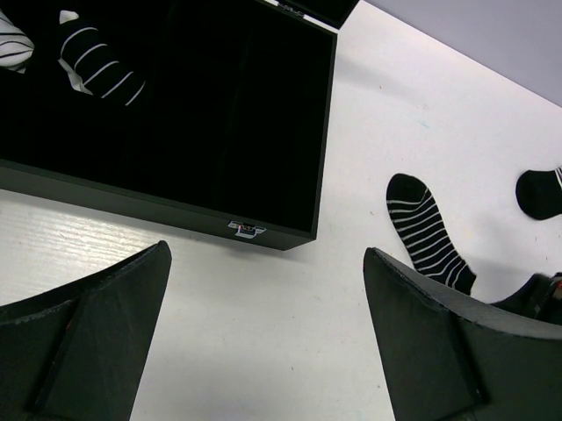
- Tell me the distance between the camera and pixel (427, 45). Give it in cm. Digits only.
= 56
- Depth to pixel (323, 386), please. Give it in cm. Digits only.
= 36
- pixel (497, 316) or pixel (430, 48) nearer to camera
= pixel (497, 316)
- I'd like the distance from the camera to pixel (24, 371). Give it in cm. Digits only.
= 7
- When you look at this picture and think about how far things are from the camera, which would you say is nearer, pixel (557, 192) or pixel (46, 197)?
= pixel (46, 197)
